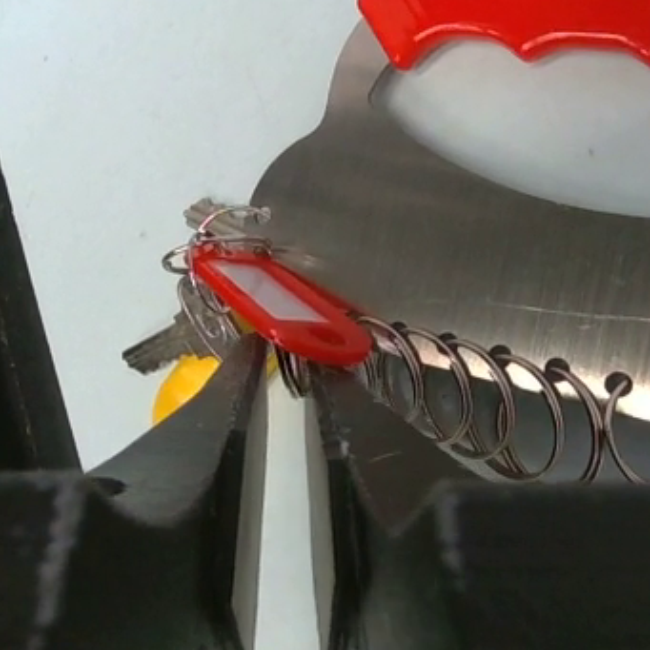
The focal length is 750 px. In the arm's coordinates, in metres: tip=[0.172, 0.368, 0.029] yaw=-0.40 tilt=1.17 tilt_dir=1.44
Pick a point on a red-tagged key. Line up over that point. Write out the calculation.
Red-tagged key: pixel (296, 317)
Where the gripper would land: (321, 355)
Gap right in the picture ≈ 0.012 m (as if seen from straight overhead; perspective puts the point's pixel left of the landing spot)
Gap up in the picture ≈ 0.004 m
Picture right, in the arm's axes = (cos(yaw), sin(yaw)) = (cos(-0.40), sin(-0.40)) = (0.921, -0.389)
Picture up, in the arm's axes = (-sin(yaw), cos(yaw)) = (0.389, 0.921)
Move = gap right · picture right + gap up · picture up = 0.012 · (0.921, -0.389) + 0.004 · (0.389, 0.921) = (0.013, -0.001) m
Goal = tip + move = (0.172, 0.368) + (0.013, -0.001) = (0.185, 0.367) m
Length of the move = √(0.013² + (-0.001)²) = 0.013 m
Lined up already (within 0.02 m)? 0.013 < 0.02, so yes
